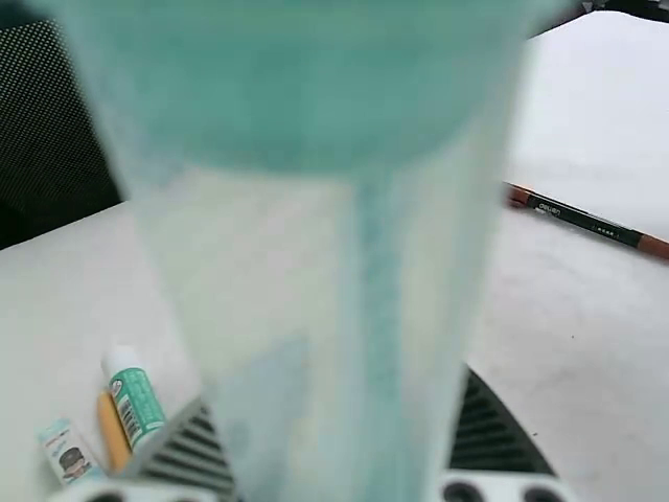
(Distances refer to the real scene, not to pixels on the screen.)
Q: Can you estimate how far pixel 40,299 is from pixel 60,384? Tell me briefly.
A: The straight-line distance between pixel 60,384 and pixel 40,299 is 3.6 in.
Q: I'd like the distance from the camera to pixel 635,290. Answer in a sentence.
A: Seen from the camera, pixel 635,290 lies at a depth of 10.1 in.
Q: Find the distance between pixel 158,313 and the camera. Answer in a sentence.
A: From where the picture was taken, pixel 158,313 is about 11.7 in away.
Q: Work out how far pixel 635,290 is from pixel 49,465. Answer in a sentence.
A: The direct distance between pixel 635,290 and pixel 49,465 works out to 12.1 in.
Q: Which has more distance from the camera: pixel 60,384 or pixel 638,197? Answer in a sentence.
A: Of pixel 638,197 and pixel 60,384, the more remote from the camera is pixel 638,197.
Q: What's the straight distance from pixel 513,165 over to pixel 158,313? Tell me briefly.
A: The distance separating pixel 513,165 and pixel 158,313 is roughly 11.1 in.
